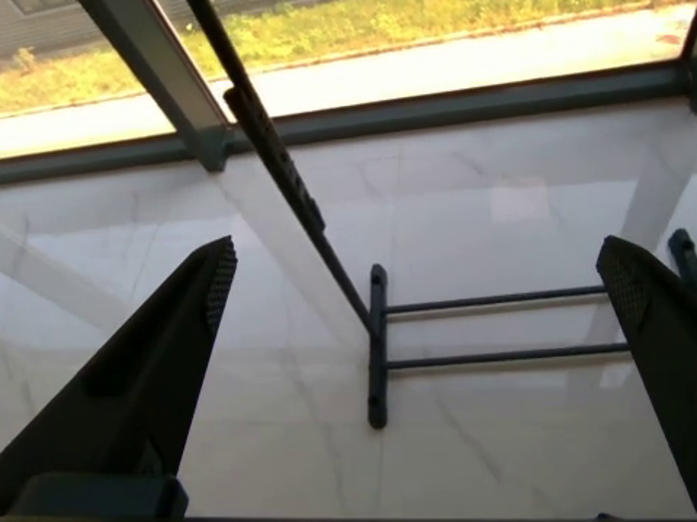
- distance to point <453, 224> minus distance to point <542, 425>: 224 mm
- distance to point <485, 147> minus distance to point <398, 461>: 261 mm
- point <485, 147> ↔ point <398, 461> distance: 694 mm
- distance point <542, 425> to point <453, 224>: 430 mm
- point <283, 340> depth: 970 mm
- dist point <494, 263> to point <230, 335>: 559 mm
- viewer distance to point <230, 335>: 1006 mm
